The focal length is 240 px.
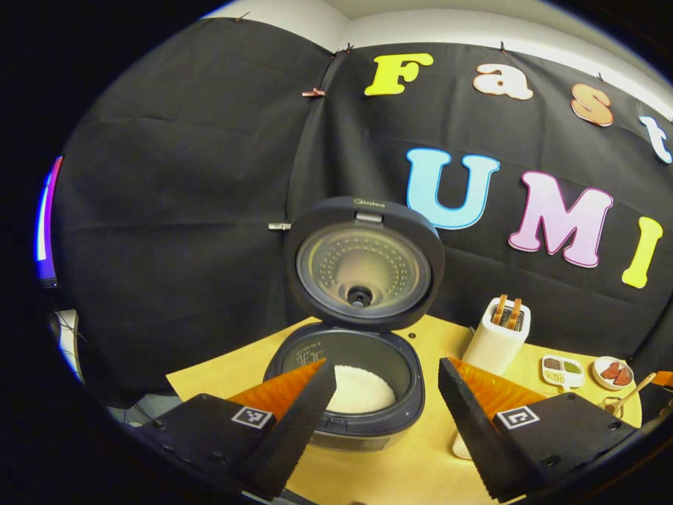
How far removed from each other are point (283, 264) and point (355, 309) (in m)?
0.77

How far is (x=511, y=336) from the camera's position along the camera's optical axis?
368 millimetres

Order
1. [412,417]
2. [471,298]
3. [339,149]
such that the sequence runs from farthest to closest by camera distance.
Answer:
[339,149] → [471,298] → [412,417]

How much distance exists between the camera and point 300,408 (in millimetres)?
83

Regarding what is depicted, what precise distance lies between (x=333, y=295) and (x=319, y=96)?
1.10 meters

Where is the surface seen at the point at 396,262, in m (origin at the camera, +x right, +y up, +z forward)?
(0.084, -0.016, 0.319)

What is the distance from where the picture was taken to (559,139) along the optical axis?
0.41 meters

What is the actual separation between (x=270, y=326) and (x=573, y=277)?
1.30 m

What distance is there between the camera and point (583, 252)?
1.414ft

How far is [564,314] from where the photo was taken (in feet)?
1.58

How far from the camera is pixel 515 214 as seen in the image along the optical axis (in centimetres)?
57.7

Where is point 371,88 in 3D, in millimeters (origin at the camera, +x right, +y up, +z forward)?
(102, 842, 803)

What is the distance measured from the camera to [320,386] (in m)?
0.11

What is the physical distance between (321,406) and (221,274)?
0.86 metres

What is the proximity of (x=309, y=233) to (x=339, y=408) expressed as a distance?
299 mm

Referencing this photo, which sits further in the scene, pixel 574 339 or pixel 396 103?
pixel 396 103

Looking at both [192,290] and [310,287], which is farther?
[192,290]

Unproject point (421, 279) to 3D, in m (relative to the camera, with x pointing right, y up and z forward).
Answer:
(0.122, -0.044, 0.319)

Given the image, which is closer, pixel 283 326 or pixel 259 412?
pixel 259 412

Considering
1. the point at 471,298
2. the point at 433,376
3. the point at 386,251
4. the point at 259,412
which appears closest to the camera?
the point at 259,412

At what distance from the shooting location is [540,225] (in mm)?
528

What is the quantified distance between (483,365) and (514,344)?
10.1 cm

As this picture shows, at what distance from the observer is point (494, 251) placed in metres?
0.63
